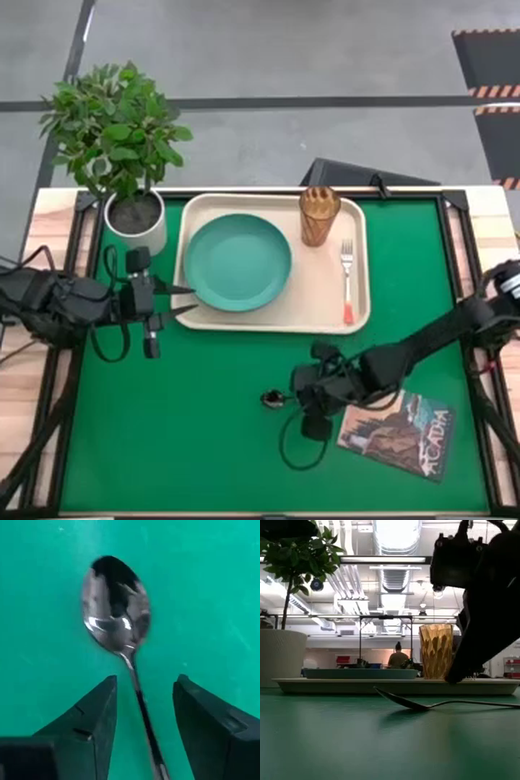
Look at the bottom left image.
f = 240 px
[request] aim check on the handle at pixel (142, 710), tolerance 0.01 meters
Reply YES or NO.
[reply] NO
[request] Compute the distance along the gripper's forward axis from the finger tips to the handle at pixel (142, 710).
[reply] 0.6 inches
